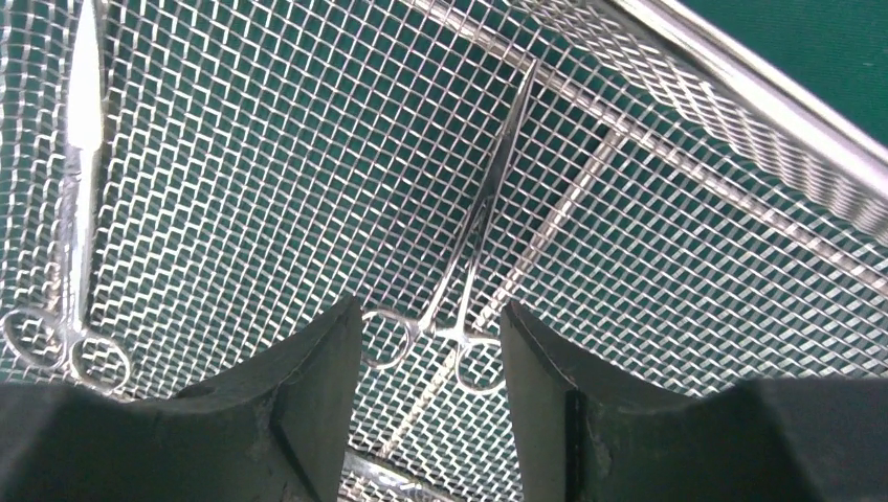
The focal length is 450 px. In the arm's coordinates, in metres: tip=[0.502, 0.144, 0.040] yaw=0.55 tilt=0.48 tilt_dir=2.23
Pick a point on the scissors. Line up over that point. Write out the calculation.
Scissors: pixel (470, 337)
Spot straight below the gripper: (433, 283)
Offset right in the picture ≈ 0.015 m
Offset up in the picture ≈ -0.024 m
Picture right, in the arm's axes = (cos(yaw), sin(yaw)) = (cos(0.55), sin(0.55)) = (0.853, 0.523)
Picture up, in the arm's axes = (-sin(yaw), cos(yaw)) = (-0.523, 0.853)
Move = offset right × picture right + offset up × picture up = 0.015 × (0.853, 0.523) + (-0.024) × (-0.523, 0.853) = (0.025, -0.013) m
Target = tip + move = (0.502, 0.144) + (0.025, -0.013) = (0.527, 0.131) m
Distance to move = √(0.025² + (-0.013)²) = 0.028 m
Lined up already (within 0.02 m)? 0.028 ≥ 0.02, so no
